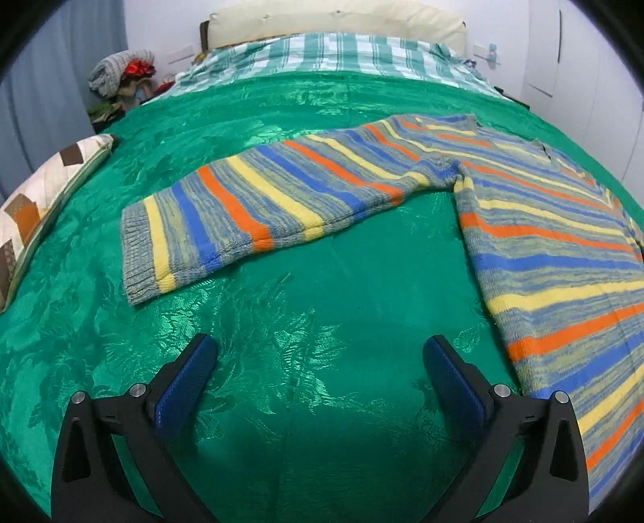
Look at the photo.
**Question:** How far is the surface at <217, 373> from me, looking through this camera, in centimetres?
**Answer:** It's roughly 8.8 cm from the lens.

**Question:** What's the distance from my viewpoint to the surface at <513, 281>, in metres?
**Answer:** Somewhere near 0.105 m.

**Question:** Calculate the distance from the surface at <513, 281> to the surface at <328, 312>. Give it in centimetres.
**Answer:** That's roughly 10.4 cm.

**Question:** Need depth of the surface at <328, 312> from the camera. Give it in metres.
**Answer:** It's about 0.103 m away.

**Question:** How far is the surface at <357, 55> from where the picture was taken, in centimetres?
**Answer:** I'd say 85.5 cm.

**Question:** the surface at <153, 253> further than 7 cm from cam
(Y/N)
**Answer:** Y

